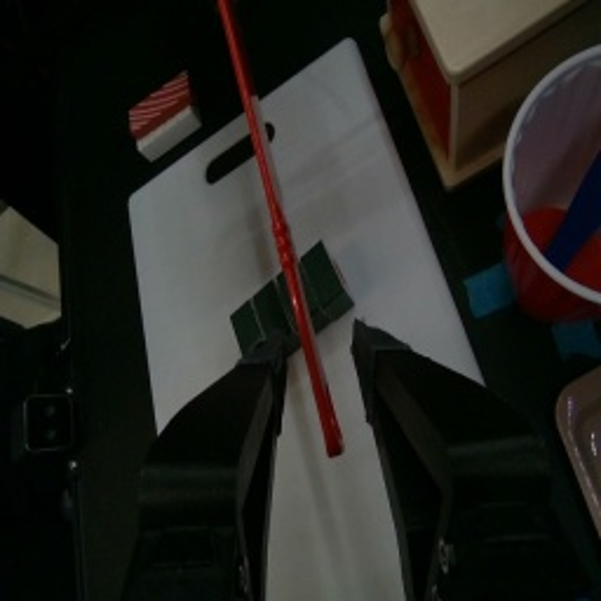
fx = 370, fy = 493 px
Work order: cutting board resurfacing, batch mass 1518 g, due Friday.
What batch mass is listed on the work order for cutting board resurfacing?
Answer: 1518 g
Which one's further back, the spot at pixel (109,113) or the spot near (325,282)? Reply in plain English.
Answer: Of the spot at pixel (109,113) and the spot near (325,282), the more distant from the viewpoint is the spot at pixel (109,113).
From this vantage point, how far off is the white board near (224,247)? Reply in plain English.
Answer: The z-distance from the camera to the white board near (224,247) is 0.362 m.
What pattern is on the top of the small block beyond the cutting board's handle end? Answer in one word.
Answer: stripes
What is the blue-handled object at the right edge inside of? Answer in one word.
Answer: cup
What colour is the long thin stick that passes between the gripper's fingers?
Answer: red
